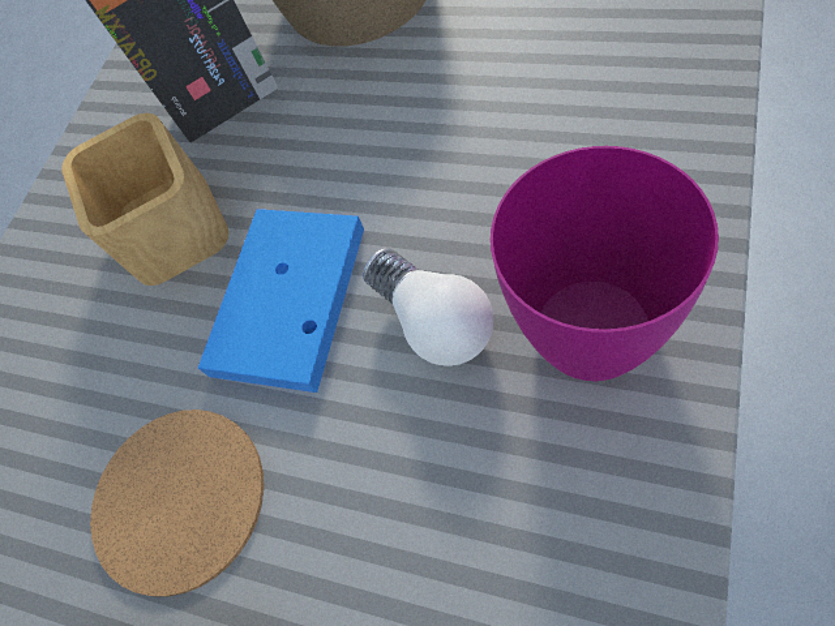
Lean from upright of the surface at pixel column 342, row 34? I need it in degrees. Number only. 13
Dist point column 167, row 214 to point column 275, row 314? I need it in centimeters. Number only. 9
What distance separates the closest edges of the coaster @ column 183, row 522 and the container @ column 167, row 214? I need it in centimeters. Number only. 10
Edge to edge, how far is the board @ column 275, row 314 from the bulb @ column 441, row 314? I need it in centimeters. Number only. 2
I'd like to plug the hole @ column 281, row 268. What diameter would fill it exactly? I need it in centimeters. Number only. 1
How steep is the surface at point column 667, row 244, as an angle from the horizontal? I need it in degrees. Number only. 81
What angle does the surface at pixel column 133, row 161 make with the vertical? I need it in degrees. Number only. 0
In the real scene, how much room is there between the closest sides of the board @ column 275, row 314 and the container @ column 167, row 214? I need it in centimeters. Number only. 2
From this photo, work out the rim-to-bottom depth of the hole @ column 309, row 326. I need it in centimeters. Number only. 1
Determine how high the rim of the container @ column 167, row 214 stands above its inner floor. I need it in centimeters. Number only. 6
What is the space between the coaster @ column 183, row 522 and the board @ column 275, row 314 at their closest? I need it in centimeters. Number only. 2
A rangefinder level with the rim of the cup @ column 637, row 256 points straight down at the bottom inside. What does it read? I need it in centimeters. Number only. 10
